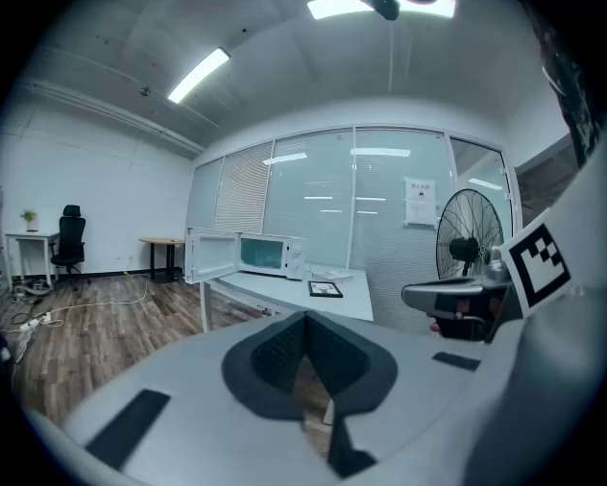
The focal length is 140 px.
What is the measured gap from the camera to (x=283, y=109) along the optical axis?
177.6 cm

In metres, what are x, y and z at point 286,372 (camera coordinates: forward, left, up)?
(0.077, 0.011, -0.086)

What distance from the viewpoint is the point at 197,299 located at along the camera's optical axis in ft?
5.667

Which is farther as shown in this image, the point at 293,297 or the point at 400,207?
the point at 400,207

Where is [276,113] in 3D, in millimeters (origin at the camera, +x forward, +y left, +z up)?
(1825, 434, 2055)

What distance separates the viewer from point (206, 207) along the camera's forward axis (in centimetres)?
235.2

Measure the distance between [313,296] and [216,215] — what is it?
2.304 metres

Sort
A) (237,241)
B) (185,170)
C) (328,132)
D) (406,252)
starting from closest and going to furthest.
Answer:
(237,241), (406,252), (328,132), (185,170)

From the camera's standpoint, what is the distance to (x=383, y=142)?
1.282m

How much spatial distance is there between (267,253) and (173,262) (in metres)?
2.617

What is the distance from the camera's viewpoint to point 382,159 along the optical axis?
4.255 feet

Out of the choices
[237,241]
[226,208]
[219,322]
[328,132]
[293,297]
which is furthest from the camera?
[226,208]

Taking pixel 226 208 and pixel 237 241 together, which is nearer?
pixel 237 241

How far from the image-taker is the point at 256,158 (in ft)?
6.300

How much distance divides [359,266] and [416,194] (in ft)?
3.033

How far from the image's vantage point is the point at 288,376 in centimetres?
7.8

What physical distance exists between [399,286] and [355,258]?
510 mm

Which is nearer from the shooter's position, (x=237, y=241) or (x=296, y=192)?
(x=237, y=241)

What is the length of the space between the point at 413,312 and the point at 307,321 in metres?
1.629

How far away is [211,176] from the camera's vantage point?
234.7cm

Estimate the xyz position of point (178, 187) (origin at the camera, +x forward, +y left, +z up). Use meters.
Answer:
(2.453, 2.724, 1.201)

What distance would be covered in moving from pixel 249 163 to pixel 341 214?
1.615 m

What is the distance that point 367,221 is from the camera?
1.364 metres
